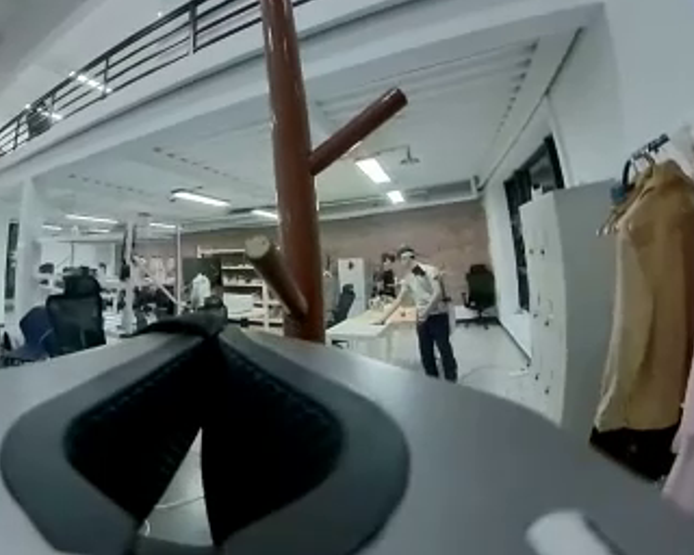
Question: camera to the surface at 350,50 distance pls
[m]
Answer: around 1.619 m

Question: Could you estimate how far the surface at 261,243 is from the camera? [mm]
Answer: around 174 mm

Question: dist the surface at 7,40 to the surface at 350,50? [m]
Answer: around 6.736 m

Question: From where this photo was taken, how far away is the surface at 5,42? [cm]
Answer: around 269.2 cm

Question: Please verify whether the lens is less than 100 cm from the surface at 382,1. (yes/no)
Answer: no

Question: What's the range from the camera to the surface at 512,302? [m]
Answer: around 6.311 m

